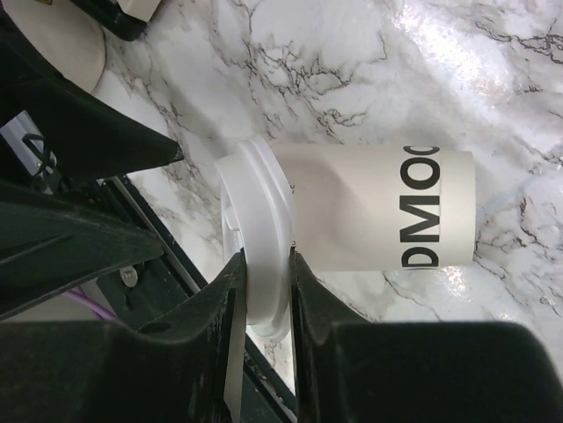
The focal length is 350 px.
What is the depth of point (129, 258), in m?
0.15
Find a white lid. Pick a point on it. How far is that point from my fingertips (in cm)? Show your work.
Where the fingertips would meet: pixel (269, 259), depth ≈ 14.9 cm
White lid: pixel (257, 200), depth ≈ 13.0 cm
Ahead = object depth - fingertip depth = 13.0 - 14.9 = -1.9 cm
Right of the fingertips ≈ -0.4 cm
Down from the fingertips ≈ -2.4 cm
Distance = √(ahead² + right² + down²) = √((-1.9)² + (-0.4)² + (-2.4)²) = 3.1 cm
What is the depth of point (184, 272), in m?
0.37
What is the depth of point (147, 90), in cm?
33.0
